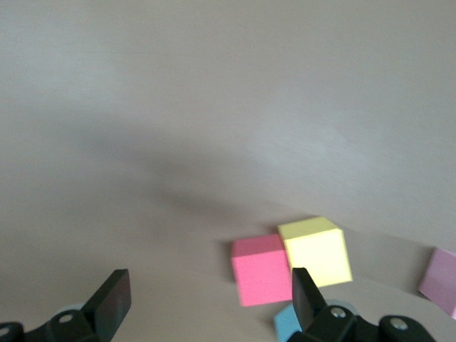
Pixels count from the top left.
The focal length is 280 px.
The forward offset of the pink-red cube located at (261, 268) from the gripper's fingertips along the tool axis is 140mm.
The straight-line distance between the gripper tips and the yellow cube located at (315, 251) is 179mm.
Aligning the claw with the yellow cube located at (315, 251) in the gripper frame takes 108mm to the right and 44mm down.
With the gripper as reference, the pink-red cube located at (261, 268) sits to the right.
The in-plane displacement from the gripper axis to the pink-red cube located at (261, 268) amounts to 48mm to the right and 66mm down.
